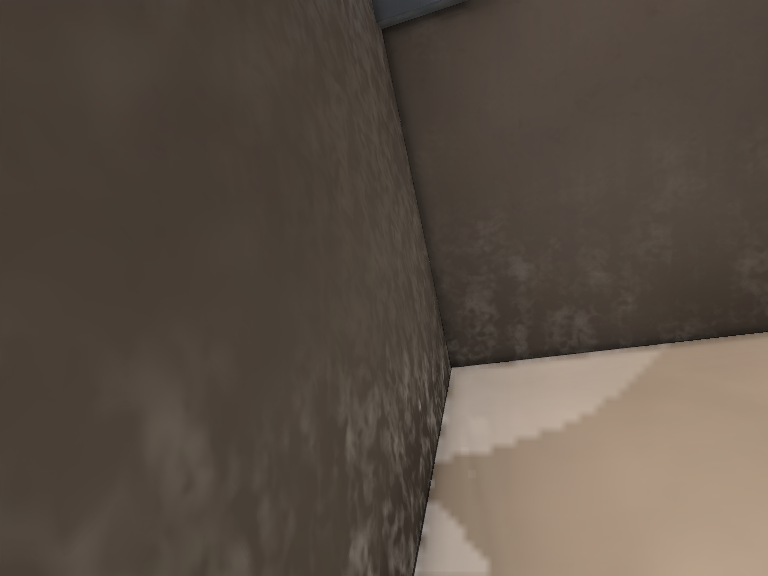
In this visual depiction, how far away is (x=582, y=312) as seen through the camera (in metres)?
1.014

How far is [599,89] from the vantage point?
89.5 centimetres

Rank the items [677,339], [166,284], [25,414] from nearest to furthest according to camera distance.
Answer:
[25,414] → [166,284] → [677,339]

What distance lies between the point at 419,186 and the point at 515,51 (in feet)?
1.100

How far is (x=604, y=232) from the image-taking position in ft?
3.153

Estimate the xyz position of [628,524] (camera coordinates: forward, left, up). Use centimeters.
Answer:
(54.9, -30.4, -29.4)

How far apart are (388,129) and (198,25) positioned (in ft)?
1.919

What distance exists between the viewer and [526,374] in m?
0.994

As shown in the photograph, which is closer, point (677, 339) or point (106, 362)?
point (106, 362)

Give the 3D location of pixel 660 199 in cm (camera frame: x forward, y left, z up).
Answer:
(92.1, -57.7, 18.5)

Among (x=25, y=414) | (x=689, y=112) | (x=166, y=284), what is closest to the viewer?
(x=25, y=414)

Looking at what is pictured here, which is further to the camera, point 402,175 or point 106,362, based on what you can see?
point 402,175

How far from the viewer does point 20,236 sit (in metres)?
0.165

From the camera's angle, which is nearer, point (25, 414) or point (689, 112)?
point (25, 414)

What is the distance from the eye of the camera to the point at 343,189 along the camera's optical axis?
53.5cm

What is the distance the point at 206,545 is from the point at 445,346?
0.894 m

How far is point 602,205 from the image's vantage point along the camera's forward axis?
0.948 m

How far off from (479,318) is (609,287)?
0.295 m

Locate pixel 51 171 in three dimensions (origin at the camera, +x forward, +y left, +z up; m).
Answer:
(0.181, 0.136, 0.048)

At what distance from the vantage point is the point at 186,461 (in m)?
0.225

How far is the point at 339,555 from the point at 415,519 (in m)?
0.259

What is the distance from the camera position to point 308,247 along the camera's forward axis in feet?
1.345

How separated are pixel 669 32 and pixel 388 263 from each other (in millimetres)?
722
